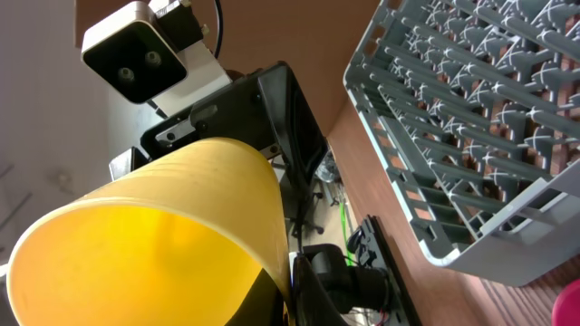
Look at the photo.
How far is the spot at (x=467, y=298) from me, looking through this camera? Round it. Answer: Around 37 cm.
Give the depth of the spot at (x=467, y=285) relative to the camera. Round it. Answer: Around 37 cm.
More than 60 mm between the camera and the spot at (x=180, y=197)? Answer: Yes.
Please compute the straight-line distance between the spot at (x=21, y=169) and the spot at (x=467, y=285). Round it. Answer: Around 318 cm.
